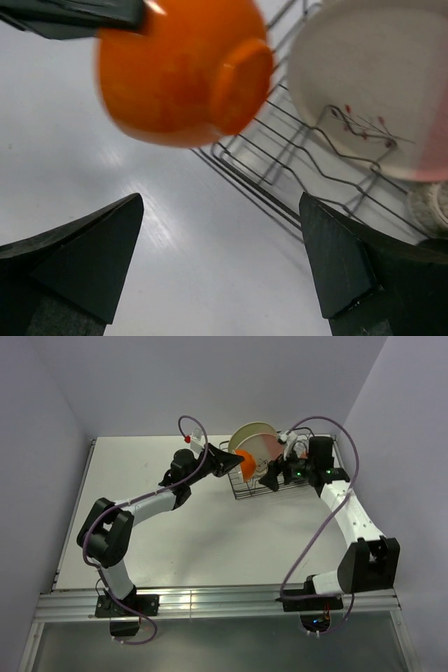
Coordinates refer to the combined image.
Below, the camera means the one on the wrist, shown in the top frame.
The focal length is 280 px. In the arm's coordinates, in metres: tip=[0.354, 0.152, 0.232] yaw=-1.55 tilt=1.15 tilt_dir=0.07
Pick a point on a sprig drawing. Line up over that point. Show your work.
Sprig drawing: pixel (365, 126)
Where the gripper would land: (246, 225)
Error right in the picture ≈ 0.135 m
Error up in the picture ≈ 0.099 m
Picture right, in the arm's axes = (cos(yaw), sin(yaw)) = (cos(-1.55), sin(-1.55)) = (0.021, -1.000)
Picture up, in the arm's axes = (-sin(yaw), cos(yaw)) = (1.000, 0.021)
Move = error right · picture right + error up · picture up = 0.135 · (0.021, -1.000) + 0.099 · (1.000, 0.021) = (0.102, -0.133) m
Goal = tip + move = (0.354, 0.152) + (0.102, -0.133) = (0.456, 0.019) m
Length of the move = √(0.102² + (-0.133)²) = 0.168 m
Lined up already (within 0.02 m)? 0.168 ≥ 0.02, so no
